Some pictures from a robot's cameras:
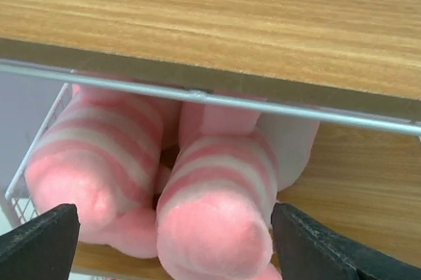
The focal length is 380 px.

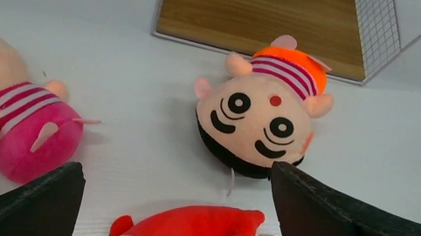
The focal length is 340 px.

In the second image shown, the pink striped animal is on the left.
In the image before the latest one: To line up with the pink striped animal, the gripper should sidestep left.
